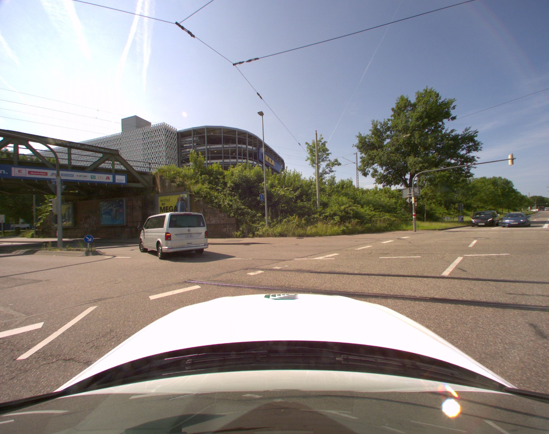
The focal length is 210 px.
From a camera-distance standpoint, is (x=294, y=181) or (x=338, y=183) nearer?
(x=294, y=181)

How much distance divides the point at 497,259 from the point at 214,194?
60.2ft

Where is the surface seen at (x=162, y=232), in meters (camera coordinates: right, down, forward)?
(-4.79, 0.68, 8.49)

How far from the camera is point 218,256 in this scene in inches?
361

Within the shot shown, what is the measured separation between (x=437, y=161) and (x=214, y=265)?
35550 millimetres

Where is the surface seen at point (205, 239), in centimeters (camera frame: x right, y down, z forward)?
(-315, 99, 885)

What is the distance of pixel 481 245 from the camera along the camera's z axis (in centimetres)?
932

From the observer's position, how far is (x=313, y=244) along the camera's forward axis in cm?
1236

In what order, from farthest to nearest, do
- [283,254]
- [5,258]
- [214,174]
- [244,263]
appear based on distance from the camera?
1. [214,174]
2. [5,258]
3. [283,254]
4. [244,263]

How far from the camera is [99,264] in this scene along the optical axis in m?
8.17

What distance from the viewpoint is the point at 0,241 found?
21279 millimetres

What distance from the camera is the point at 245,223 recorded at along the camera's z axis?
56.4ft

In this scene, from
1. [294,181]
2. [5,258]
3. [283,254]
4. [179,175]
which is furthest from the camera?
[294,181]

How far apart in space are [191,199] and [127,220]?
8.60 metres

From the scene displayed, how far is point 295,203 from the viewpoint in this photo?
72.2 ft

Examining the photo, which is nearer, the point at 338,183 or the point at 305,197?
the point at 305,197

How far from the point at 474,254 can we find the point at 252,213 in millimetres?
14739

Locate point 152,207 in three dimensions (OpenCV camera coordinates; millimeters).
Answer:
(-12314, -791, 20113)

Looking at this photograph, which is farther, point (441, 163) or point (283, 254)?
point (441, 163)

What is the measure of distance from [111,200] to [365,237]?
978 inches

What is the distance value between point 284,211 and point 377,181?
1173 inches

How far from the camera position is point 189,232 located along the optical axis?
838 centimetres

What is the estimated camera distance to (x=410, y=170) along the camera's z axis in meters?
33.1
